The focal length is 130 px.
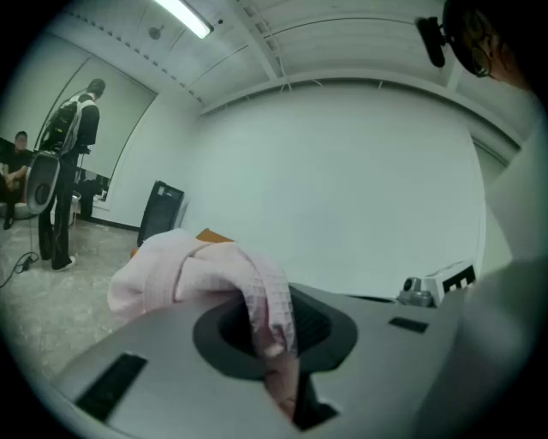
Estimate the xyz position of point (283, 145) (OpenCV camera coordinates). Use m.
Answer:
(0.097, -0.723, 1.143)

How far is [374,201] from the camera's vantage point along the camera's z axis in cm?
73.4

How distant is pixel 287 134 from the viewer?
116.0 cm

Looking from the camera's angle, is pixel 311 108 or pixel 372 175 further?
pixel 311 108

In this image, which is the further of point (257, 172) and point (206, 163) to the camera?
point (206, 163)

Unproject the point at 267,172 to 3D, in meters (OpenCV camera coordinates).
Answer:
(-0.057, -0.434, 1.140)

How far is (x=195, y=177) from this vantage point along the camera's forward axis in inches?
66.54

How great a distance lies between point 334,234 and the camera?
80.2 centimetres

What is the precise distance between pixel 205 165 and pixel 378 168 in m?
2.006

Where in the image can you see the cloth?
(198, 275)

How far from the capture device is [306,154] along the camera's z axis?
1021 mm

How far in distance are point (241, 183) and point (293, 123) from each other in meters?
0.853

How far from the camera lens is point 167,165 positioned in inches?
77.77

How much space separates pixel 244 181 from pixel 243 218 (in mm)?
383

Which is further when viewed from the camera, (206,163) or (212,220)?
(206,163)

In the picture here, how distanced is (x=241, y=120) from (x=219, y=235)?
1.665 metres

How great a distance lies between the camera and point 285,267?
884mm

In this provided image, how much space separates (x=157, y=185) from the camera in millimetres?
1329
